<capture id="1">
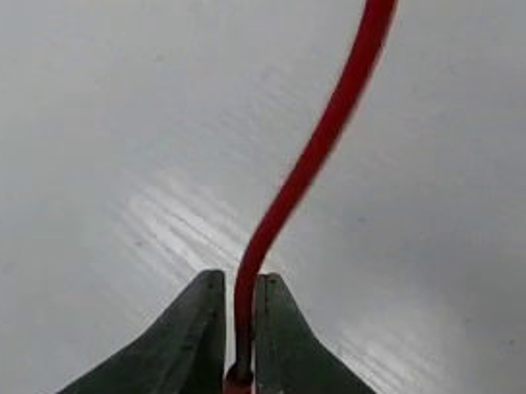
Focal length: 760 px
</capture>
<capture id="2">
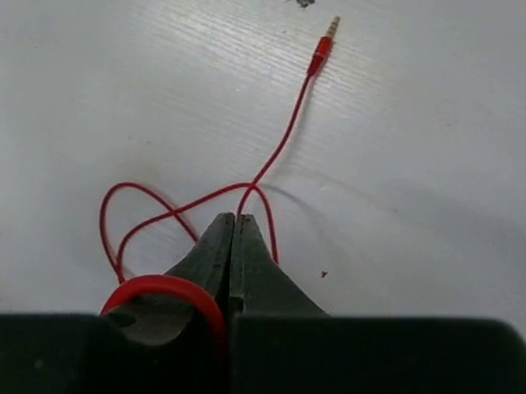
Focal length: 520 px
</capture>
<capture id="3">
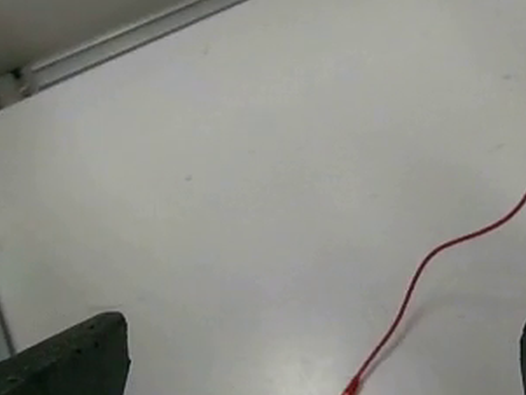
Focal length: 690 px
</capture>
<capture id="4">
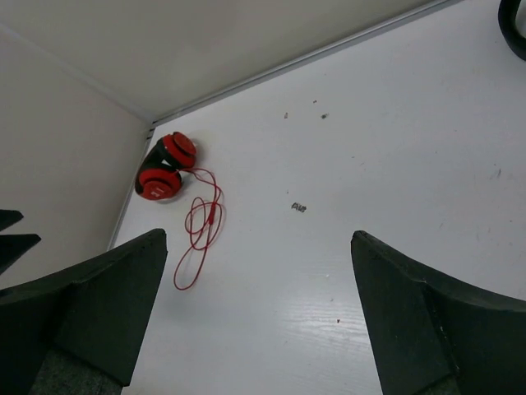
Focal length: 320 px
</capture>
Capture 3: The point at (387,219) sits 19.3 inches from the camera.
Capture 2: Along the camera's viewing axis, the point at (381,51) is 11.7 inches out.
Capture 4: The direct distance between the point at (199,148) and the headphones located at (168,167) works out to 3.8 inches.
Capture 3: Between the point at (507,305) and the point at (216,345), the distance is 7.6 inches.
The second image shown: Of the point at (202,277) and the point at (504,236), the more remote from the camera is the point at (504,236).
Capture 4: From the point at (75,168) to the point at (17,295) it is 35.3 inches.
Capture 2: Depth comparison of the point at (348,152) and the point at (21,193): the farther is the point at (21,193).
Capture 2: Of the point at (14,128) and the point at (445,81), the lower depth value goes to the point at (445,81).
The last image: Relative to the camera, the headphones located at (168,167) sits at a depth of 27.3 inches.
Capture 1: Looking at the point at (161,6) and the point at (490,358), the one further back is the point at (161,6).
